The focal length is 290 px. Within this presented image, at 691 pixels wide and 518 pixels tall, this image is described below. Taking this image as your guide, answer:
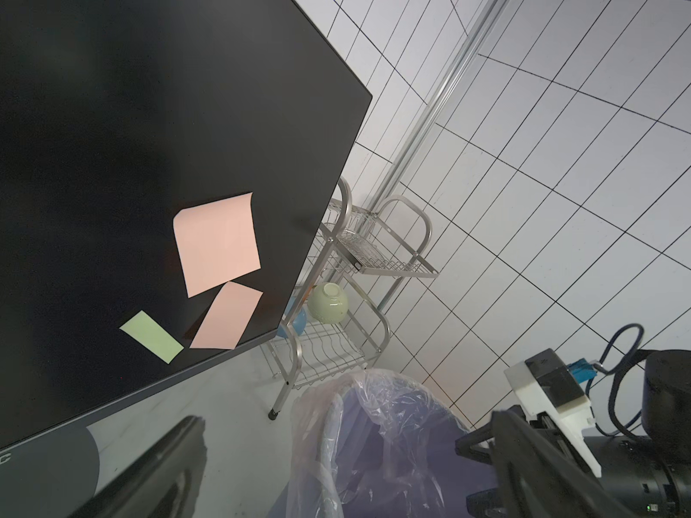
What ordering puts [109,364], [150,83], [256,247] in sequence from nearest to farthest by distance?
[150,83] → [109,364] → [256,247]

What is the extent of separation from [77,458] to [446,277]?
0.756m

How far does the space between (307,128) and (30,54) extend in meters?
0.202

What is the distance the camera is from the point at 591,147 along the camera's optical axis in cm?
59.7

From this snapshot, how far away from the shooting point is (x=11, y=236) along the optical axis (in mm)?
146

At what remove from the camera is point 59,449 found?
33.8 centimetres

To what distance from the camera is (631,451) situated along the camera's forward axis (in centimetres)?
24.5

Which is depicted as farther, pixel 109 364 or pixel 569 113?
pixel 569 113

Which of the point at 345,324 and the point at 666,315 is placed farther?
the point at 345,324

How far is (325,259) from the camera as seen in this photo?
0.476 metres

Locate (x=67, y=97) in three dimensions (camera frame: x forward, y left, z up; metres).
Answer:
(0.140, 0.142, 0.077)

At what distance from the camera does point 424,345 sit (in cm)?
81.0

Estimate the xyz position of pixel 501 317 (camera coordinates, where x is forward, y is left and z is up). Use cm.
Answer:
(69.5, -35.9, -12.7)

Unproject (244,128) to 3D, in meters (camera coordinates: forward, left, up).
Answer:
(0.231, 0.083, 0.099)

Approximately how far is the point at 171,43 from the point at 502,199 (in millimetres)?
703

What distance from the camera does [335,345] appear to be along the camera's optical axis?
0.823m

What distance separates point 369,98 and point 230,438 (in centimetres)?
52.6

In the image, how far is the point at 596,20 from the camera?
1.941 feet

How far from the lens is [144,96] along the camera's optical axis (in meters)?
0.166

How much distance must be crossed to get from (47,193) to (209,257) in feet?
0.392

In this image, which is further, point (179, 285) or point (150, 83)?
point (179, 285)

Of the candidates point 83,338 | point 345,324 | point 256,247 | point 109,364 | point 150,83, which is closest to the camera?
point 150,83

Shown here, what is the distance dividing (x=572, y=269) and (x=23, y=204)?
0.787m
